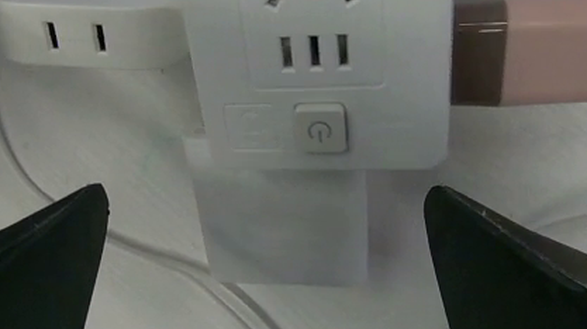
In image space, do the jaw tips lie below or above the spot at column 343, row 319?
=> In the photo, the jaw tips are above the spot at column 343, row 319.
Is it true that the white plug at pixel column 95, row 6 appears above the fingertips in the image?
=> Yes.
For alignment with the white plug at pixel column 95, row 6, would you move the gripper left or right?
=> Looks like left.
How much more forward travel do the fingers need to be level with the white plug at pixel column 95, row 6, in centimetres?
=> 2.4 centimetres.
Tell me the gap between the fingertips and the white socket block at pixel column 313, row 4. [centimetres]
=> About 6.2 centimetres straight-line.
